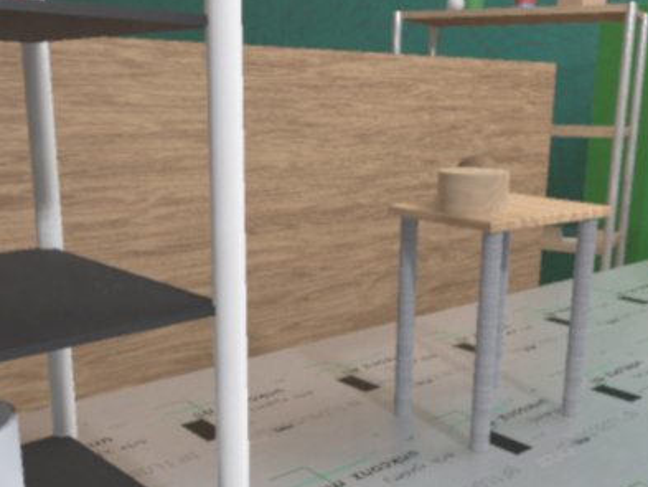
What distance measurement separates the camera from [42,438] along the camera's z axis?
62.1cm

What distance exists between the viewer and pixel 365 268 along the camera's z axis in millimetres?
1387

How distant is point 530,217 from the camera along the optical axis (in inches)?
23.48

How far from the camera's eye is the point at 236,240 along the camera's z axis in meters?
0.43

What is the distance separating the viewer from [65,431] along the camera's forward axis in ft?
2.05

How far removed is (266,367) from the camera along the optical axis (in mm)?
808

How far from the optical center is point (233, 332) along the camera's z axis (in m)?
0.44

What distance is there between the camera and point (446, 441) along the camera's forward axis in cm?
63.4

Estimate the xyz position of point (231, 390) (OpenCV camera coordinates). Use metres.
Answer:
(-0.052, 0.083, 0.443)

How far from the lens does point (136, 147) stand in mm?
1074
